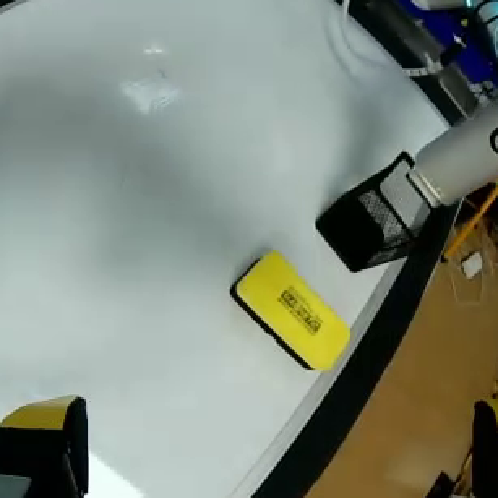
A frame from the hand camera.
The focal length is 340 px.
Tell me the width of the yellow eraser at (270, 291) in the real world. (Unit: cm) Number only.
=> 5.1
